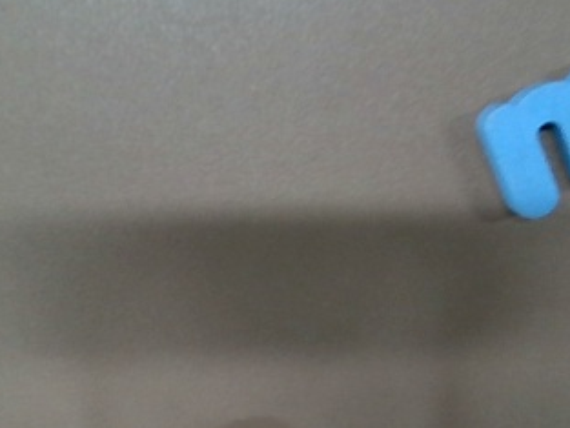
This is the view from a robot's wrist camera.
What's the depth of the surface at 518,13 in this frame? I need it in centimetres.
Somewhere near 14.2 cm.
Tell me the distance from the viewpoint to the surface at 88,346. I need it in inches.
6.0 in.
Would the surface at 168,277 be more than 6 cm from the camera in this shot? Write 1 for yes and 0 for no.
1
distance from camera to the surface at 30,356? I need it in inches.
That's 6.0 in.
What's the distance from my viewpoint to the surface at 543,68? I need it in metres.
About 0.144 m from the camera.
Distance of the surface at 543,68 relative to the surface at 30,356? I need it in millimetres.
About 125 mm apart.
